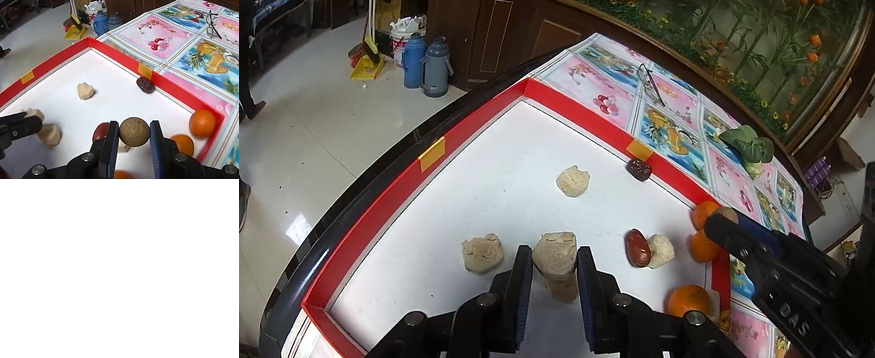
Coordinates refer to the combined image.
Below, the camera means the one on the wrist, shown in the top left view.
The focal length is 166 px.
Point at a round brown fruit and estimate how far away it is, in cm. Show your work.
Location: (134, 132)
Edges: (134, 117), (134, 147)
Size in the image = 147 - 117 = 30 px
Real size ≈ 2.2 cm
Distance = focal length × real size / size in the image = 166 × 2.2 / 30 = 12.2 cm
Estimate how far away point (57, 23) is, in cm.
222.2
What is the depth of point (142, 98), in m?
0.21
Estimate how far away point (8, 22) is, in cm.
252.8
